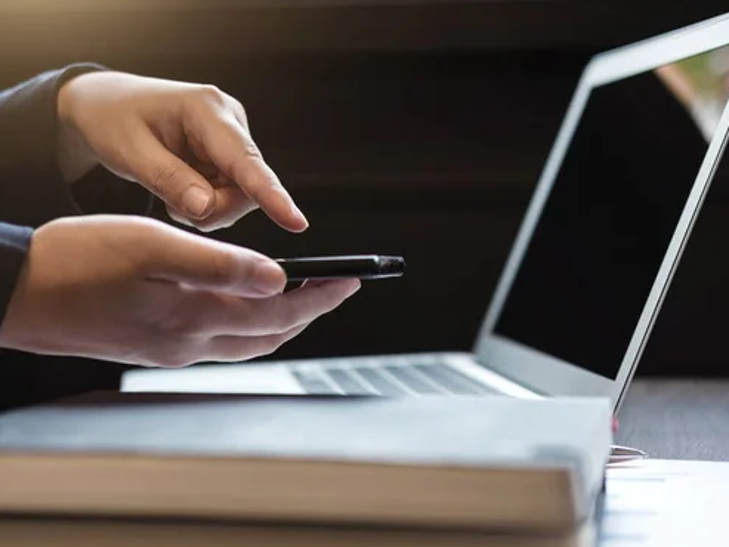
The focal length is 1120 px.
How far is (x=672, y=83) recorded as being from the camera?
2.70ft

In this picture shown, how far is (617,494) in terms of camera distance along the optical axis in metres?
0.56

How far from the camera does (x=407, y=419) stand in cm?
46

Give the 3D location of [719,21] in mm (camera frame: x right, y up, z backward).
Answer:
(247, 176, -776)

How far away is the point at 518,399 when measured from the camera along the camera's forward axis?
0.50 metres

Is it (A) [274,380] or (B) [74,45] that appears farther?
(B) [74,45]

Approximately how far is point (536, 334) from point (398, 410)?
17.4 inches

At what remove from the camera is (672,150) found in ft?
2.52

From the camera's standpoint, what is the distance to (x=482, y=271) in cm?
118

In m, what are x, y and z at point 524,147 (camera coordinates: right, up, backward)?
(0.17, 0.13, -1.16)

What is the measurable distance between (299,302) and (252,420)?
134mm

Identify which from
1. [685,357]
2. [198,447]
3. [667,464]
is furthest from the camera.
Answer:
[685,357]

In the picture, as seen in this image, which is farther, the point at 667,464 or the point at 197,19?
the point at 197,19

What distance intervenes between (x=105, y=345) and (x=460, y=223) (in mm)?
663

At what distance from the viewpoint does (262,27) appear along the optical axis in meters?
1.15

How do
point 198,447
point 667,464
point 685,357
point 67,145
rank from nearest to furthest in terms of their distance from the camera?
point 198,447 < point 667,464 < point 67,145 < point 685,357

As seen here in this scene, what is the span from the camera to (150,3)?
1168 mm

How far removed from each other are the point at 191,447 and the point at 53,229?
17cm

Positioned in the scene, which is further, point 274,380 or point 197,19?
point 197,19

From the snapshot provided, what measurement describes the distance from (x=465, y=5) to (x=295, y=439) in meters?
0.79

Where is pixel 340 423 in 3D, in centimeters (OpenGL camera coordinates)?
(-1, -6, -45)

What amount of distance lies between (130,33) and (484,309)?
472mm

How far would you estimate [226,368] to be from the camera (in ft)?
3.20
